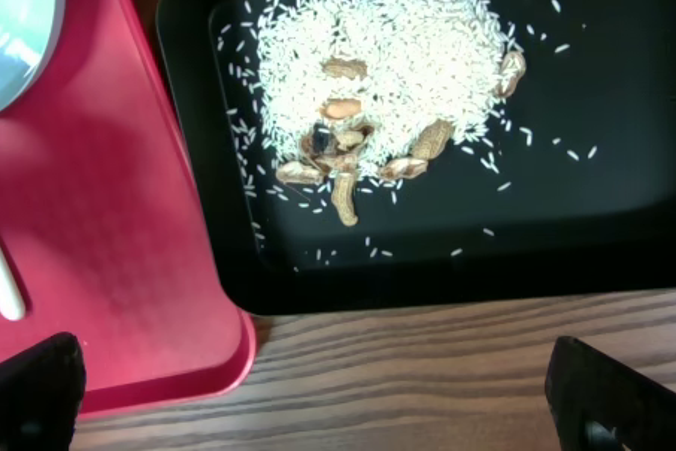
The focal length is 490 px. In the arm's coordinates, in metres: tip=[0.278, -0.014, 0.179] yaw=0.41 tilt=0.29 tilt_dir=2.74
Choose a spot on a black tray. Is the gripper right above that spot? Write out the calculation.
Black tray: pixel (663, 214)
Going straight down, the gripper lands at: (383, 173)
Gap right in the picture ~ 0.143 m
Gap up in the picture ~ -0.014 m
Picture right, in the arm's axes = (cos(yaw), sin(yaw)) = (cos(0.41), sin(0.41)) = (0.917, 0.399)
Picture up, in the arm's axes = (-sin(yaw), cos(yaw)) = (-0.399, 0.917)
Move = gap right * picture right + gap up * picture up = 0.143 * (0.917, 0.399) + (-0.014) * (-0.399, 0.917) = (0.137, 0.044) m
Target = tip + move = (0.278, -0.014) + (0.137, 0.044) = (0.415, 0.030) m
Length of the move = sqrt(0.137**2 + 0.044**2) = 0.144 m
Lined up (within 0.02 m)? 0.144 >= 0.02, so no
